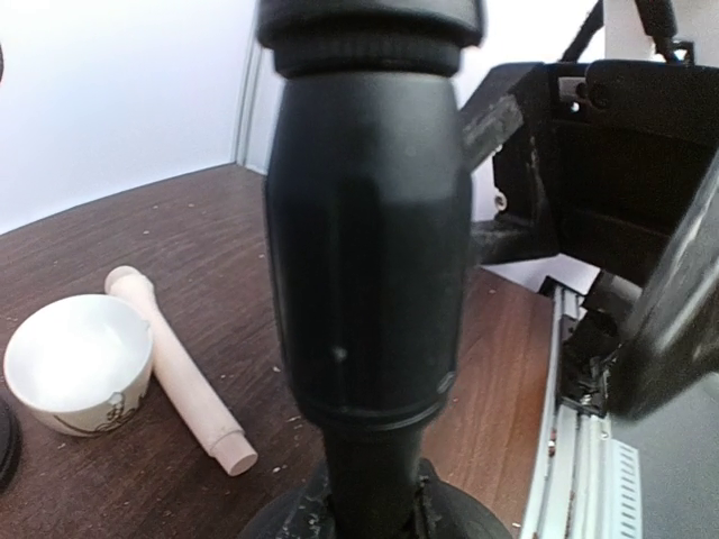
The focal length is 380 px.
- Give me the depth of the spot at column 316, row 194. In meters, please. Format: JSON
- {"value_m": 0.040}
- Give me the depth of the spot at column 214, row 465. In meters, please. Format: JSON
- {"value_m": 0.233}
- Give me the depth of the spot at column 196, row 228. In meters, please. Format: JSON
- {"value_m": 0.500}
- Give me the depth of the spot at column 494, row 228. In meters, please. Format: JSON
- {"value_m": 0.109}
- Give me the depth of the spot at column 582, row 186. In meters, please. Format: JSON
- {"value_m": 0.111}
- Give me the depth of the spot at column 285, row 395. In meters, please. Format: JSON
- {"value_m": 0.305}
